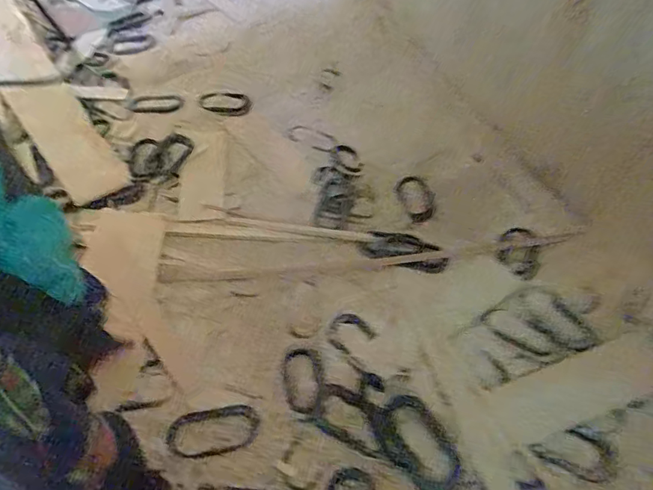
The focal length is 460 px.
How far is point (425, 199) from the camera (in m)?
0.769
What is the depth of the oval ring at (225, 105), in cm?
86.0
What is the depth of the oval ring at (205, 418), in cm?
50.5
